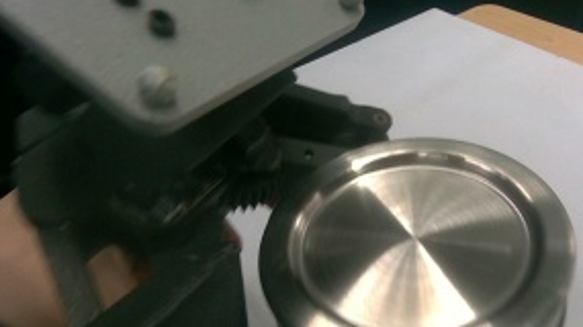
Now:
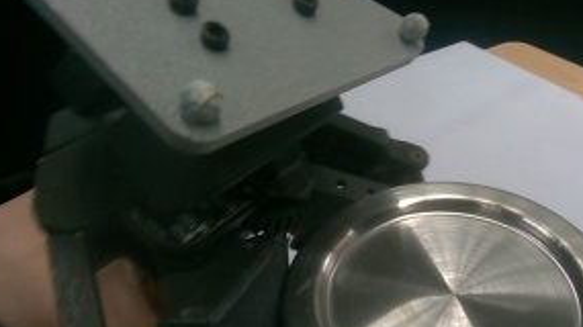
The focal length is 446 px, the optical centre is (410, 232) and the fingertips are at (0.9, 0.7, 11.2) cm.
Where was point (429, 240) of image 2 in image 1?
[389, 194]
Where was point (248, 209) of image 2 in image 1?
[222, 185]
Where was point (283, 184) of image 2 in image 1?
[251, 159]
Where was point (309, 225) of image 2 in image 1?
[281, 195]
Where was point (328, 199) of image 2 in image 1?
[296, 168]
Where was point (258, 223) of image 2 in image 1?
[235, 198]
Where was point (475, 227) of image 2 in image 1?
[430, 177]
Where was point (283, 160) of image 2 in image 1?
[249, 135]
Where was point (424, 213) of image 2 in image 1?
[384, 170]
